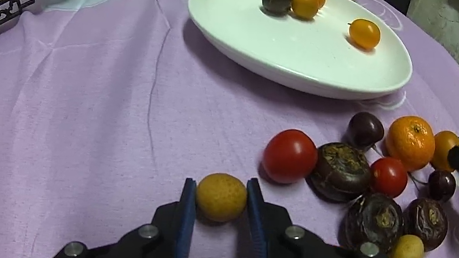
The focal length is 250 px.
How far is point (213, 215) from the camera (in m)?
0.11
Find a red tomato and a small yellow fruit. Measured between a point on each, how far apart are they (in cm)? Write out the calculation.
Red tomato: at (290, 155), depth ≈ 12.9 cm
Small yellow fruit: at (221, 197), depth ≈ 11.0 cm
Gap across the image ≈ 4.1 cm
Depth gap = 12.9 - 11.0 = 1.9 cm
Distance = √(gap across the image² + depth gap²) = √(4.1² + 1.9²) = 4.5 cm
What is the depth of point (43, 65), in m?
0.20
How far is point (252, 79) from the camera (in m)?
0.21
